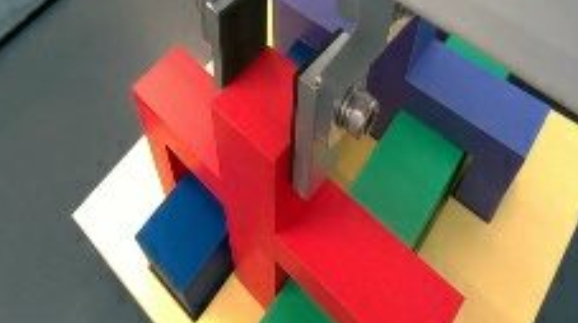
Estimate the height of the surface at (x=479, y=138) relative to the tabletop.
Approx. 9.1 cm.
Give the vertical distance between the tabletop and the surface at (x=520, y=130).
Approx. 9.6 cm.
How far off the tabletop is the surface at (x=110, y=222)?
Approx. 5.3 cm.
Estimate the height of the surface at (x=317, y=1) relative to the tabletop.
Approx. 9.4 cm.
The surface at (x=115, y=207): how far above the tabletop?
Approx. 5.3 cm.
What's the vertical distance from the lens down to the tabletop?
Approx. 25.4 cm.
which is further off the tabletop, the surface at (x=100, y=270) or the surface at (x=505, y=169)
The surface at (x=505, y=169).
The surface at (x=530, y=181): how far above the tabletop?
Approx. 5.4 cm.
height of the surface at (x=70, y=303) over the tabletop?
Approx. 0.0 cm.
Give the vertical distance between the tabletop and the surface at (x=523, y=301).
Approx. 5.4 cm.
